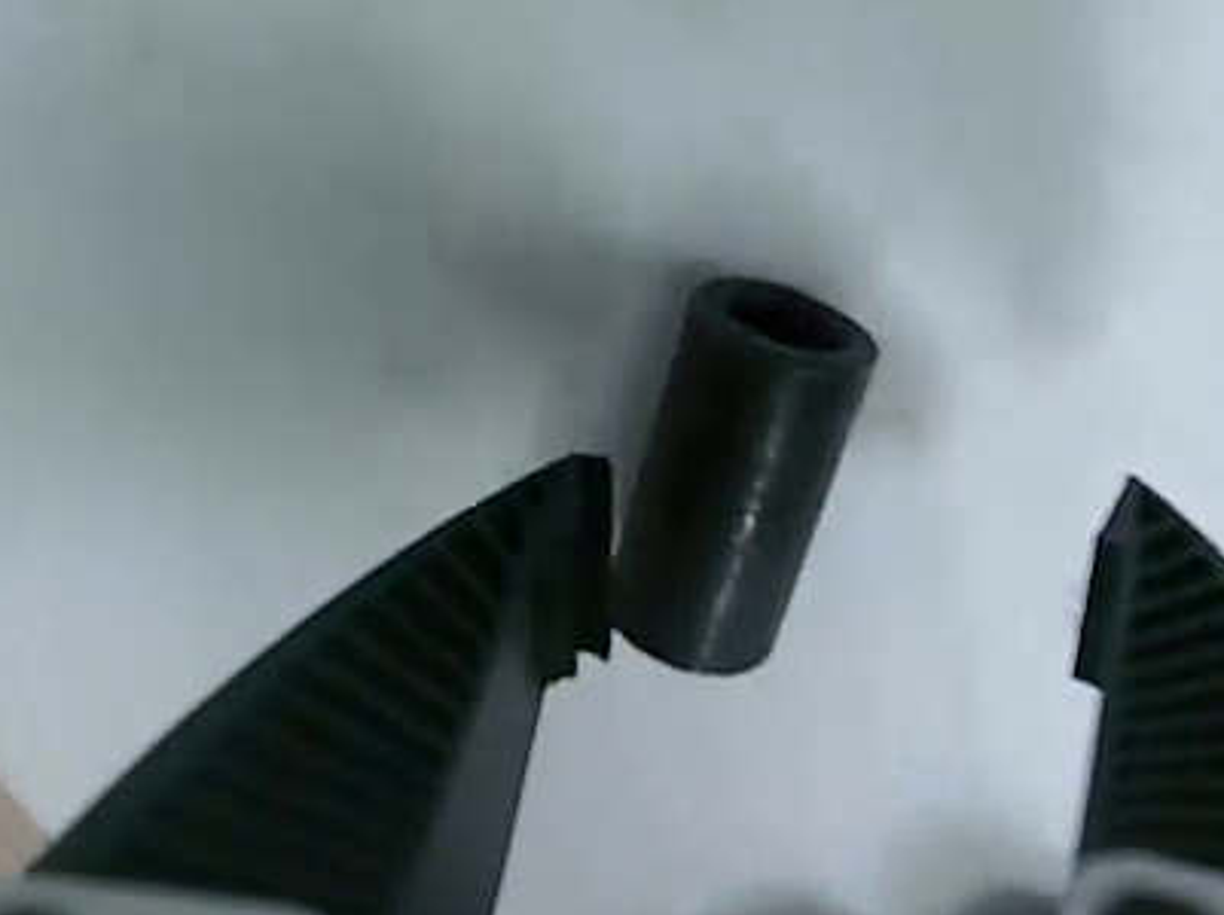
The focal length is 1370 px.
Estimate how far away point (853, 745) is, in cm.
14.3
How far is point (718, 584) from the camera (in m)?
0.122
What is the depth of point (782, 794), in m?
0.145
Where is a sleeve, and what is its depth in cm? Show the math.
Location: (740, 471)
Edges: (671, 663), (795, 290)
Span in pixels = √((795 − 671)² + (663 − 290)²) = 393 px
True span ≈ 3.6 cm
Distance = focal length × true span / span in pixels = 1370 × 3.6 / 393 = 12.5 cm
